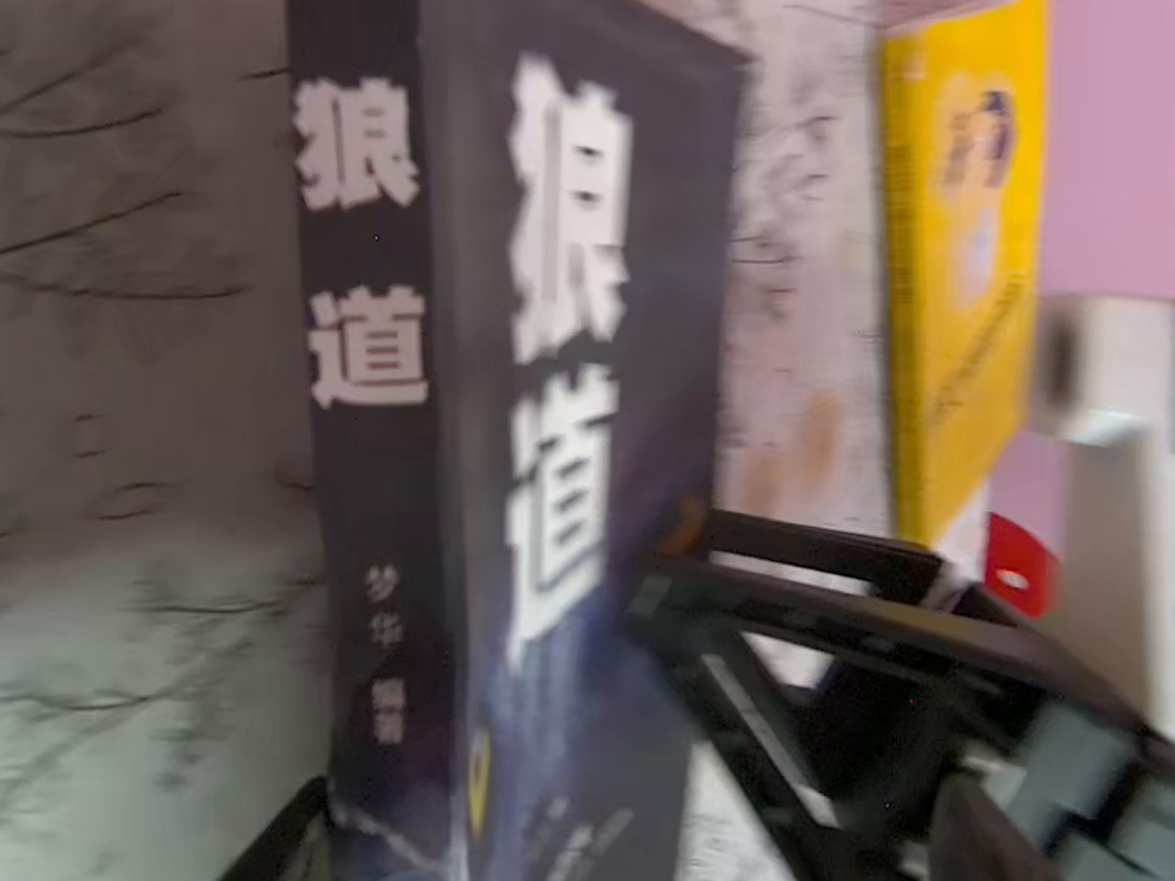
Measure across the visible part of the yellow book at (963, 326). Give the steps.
Actual size ~ 19.5 cm
Edges: (963, 15), (963, 504)
Size in pixels = 504 - 15 = 489 px
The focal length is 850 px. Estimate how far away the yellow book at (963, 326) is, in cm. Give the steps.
Distance from the camera = focal length * actual size / size in pixels = 850 * 19.5 / 489 = 33.9 cm
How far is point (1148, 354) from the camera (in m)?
0.156
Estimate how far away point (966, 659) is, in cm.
15.5
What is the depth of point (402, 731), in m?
0.087
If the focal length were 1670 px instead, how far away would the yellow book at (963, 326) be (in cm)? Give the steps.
Distance from the camera = focal length * actual size / size in pixels = 1670 * 19.5 / 489 = 66.6 cm
